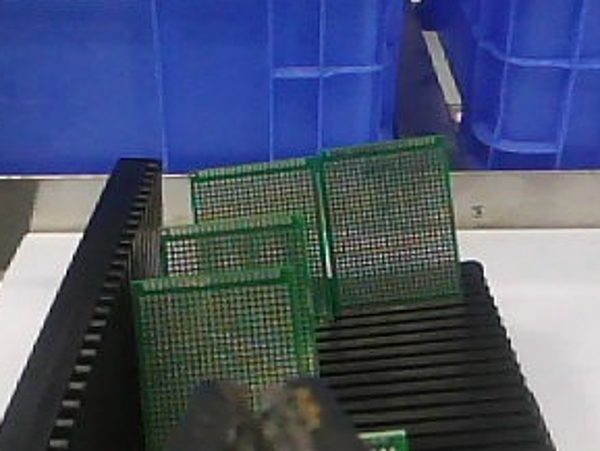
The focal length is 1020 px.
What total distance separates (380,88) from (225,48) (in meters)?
0.095

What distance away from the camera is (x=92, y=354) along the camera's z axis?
1.055 ft

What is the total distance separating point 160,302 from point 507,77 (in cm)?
30.6

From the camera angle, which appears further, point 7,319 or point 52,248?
point 52,248

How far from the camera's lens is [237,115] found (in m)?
0.595

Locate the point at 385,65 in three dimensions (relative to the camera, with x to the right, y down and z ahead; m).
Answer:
(0.049, -0.092, 0.590)

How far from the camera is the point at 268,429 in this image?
0.384ft

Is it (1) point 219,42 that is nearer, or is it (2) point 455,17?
(1) point 219,42

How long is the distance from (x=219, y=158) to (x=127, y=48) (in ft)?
0.289

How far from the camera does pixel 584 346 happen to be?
0.505 metres

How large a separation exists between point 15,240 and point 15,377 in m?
0.173

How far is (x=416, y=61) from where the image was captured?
0.770 metres

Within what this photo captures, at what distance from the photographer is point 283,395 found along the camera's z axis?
0.393 feet

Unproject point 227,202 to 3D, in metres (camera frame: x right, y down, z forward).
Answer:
(-0.034, -0.011, 0.471)

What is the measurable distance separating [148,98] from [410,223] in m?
0.193

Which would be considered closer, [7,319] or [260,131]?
[7,319]

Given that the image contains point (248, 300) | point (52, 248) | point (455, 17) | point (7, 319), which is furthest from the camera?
point (455, 17)

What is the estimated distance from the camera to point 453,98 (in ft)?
2.307

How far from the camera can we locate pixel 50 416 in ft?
0.944

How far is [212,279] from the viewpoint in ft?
1.207

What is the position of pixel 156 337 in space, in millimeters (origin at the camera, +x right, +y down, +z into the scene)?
(-52, 41, 368)

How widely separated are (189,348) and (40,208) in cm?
28.0

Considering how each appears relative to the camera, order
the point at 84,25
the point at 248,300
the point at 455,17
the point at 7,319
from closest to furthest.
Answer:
the point at 248,300 < the point at 7,319 < the point at 84,25 < the point at 455,17
